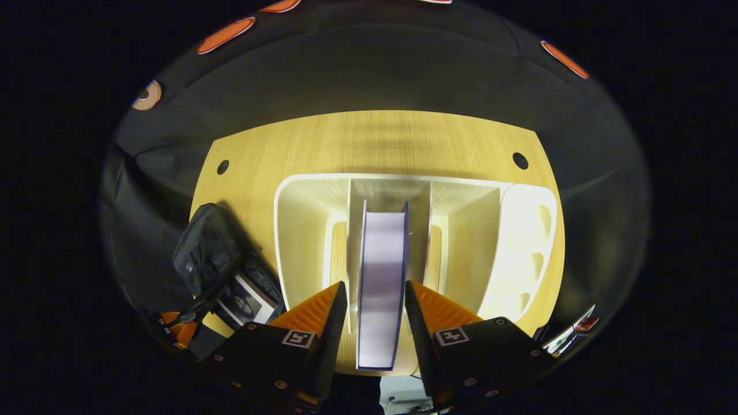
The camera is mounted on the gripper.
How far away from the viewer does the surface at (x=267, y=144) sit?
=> 41.3 centimetres.
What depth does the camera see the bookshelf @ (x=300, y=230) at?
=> 24.6 centimetres.
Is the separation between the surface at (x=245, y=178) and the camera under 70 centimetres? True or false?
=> True.
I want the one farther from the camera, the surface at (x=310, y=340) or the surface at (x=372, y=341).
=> The surface at (x=372, y=341).
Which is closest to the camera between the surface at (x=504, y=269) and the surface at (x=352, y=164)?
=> The surface at (x=504, y=269).
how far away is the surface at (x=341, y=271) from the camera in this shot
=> 32.5 centimetres.
